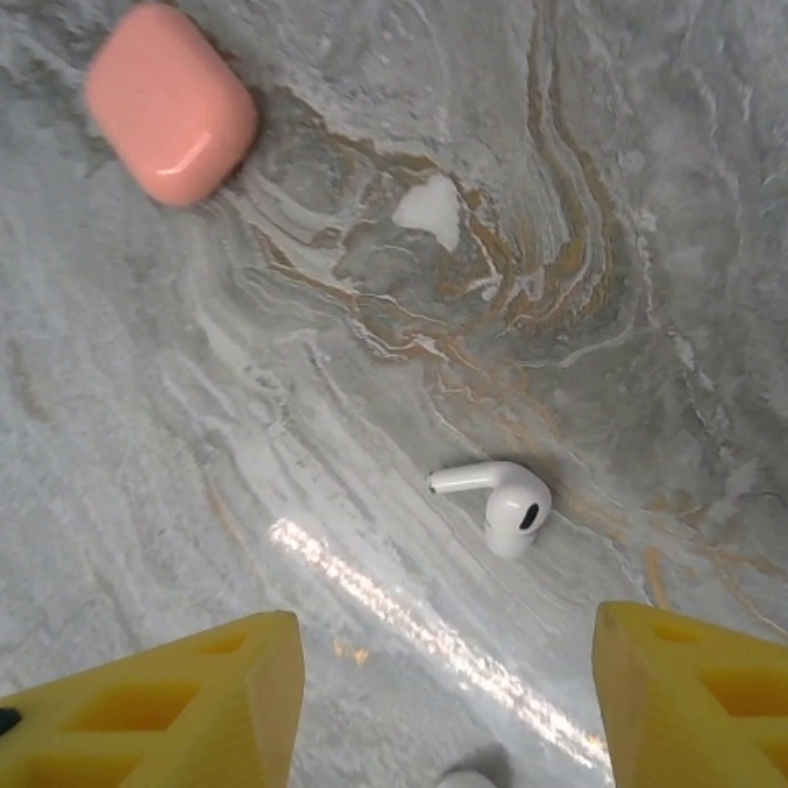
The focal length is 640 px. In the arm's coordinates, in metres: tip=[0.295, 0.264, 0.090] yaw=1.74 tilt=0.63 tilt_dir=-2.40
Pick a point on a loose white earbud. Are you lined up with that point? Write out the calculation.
Loose white earbud: pixel (498, 498)
Spot straight below the gripper: (555, 553)
Gap right in the image ~ -0.011 m
Gap up in the image ~ 0.015 m
Image right, in the arm's axes = (cos(yaw), sin(yaw)) = (cos(1.74), sin(1.74)) = (-0.168, 0.986)
Image up, in the arm's axes = (-sin(yaw), cos(yaw)) = (-0.986, -0.168)
Move = gap right * image right + gap up * image up = -0.011 * (-0.168, 0.986) + 0.015 * (-0.986, -0.168) = (-0.013, -0.013) m
New position = tip + move = (0.295, 0.264) + (-0.013, -0.013) = (0.282, 0.251) m
Length of the move = sqrt((-0.013)**2 + (-0.013)**2) = 0.018 m
Lined up (within 0.02 m)? 0.018 < 0.02, so yes
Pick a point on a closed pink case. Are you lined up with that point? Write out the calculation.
Closed pink case: pixel (169, 102)
Spot straight below the gripper: (555, 553)
Gap right in the image ~ -0.104 m
Gap up in the image ~ 0.129 m
Image right, in the arm's axes = (cos(yaw), sin(yaw)) = (cos(1.74), sin(1.74)) = (-0.168, 0.986)
Image up, in the arm's axes = (-sin(yaw), cos(yaw)) = (-0.986, -0.168)
Move = gap right * image right + gap up * image up = -0.104 * (-0.168, 0.986) + 0.129 * (-0.986, -0.168) = (-0.110, -0.124) m
New position = tip + move = (0.295, 0.264) + (-0.110, -0.124) = (0.185, 0.140) m
Length of the move = sqrt((-0.110)**2 + (-0.124)**2) = 0.166 m
Lined up (within 0.02 m)? 0.166 >= 0.02, so no
